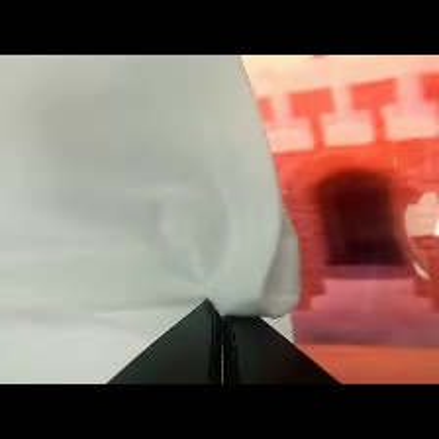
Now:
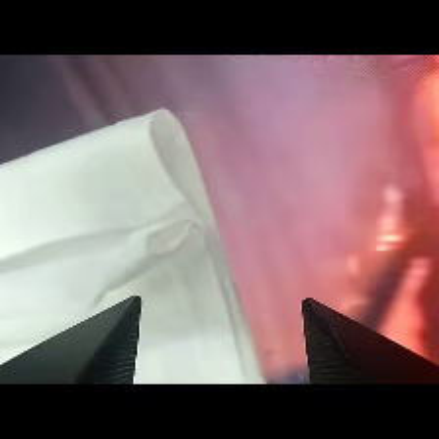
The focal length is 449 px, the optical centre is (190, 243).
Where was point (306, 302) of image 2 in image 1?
on the gripper
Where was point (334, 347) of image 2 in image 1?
on the gripper
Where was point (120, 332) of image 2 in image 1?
on the gripper
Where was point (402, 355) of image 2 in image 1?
on the gripper
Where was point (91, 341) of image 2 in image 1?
on the gripper
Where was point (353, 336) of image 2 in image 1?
on the gripper
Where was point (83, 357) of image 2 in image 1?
on the gripper
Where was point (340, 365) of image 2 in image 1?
on the gripper
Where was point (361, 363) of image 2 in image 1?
on the gripper
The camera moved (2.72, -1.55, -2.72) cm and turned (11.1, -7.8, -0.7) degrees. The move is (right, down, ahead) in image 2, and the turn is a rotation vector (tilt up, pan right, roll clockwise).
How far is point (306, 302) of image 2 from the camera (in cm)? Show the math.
Same point in image 1: it moves with the camera, so can't triangulate
Estimated depth ~ 16.5 cm
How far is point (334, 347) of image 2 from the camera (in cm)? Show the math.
Same point in image 1: it moves with the camera, so can't triangulate
Estimated depth ~ 13.7 cm
